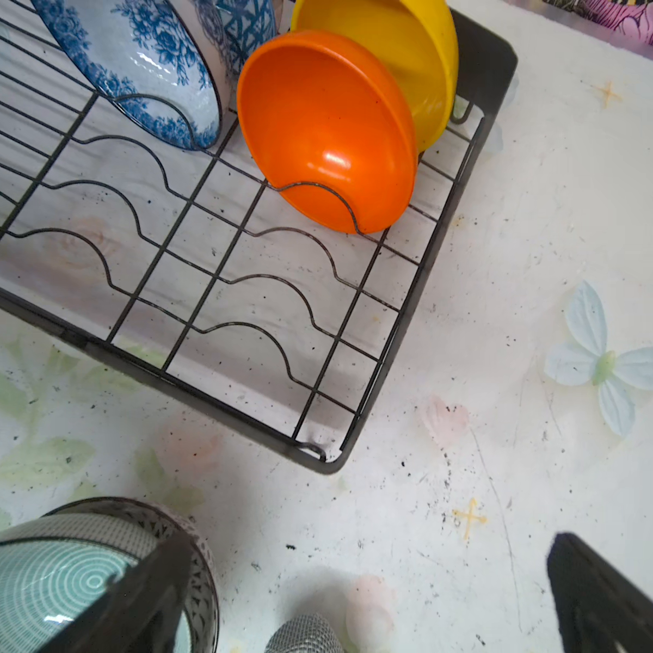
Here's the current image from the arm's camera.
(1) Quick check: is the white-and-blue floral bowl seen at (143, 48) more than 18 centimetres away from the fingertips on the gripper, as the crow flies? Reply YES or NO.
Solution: YES
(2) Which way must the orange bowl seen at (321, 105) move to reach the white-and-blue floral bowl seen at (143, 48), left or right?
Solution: left
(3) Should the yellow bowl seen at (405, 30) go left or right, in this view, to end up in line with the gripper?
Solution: left
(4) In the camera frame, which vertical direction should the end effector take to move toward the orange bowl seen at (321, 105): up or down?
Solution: up
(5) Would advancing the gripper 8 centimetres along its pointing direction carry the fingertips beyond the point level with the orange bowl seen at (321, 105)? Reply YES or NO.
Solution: NO
